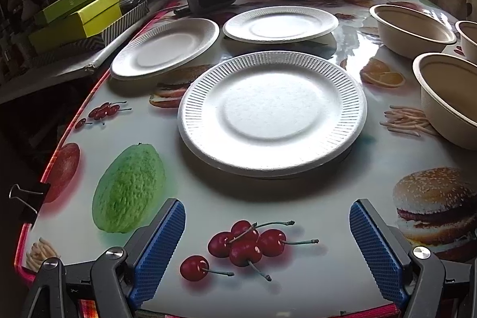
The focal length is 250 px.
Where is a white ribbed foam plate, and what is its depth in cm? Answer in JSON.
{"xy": [263, 114], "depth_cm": 22.8}
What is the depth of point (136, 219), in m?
0.16
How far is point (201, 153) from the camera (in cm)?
18.9
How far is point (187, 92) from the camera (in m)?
0.24
